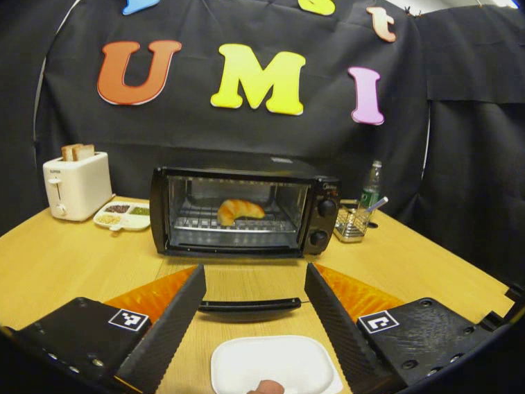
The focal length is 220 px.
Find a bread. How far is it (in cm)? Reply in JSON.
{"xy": [240, 210], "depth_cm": 41.7}
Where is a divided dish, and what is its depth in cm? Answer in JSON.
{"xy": [123, 216], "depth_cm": 43.9}
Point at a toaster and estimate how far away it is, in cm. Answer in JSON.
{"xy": [75, 185], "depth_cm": 35.8}
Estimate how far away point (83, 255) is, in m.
0.275
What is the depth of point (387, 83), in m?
0.767
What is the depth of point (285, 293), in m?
0.297
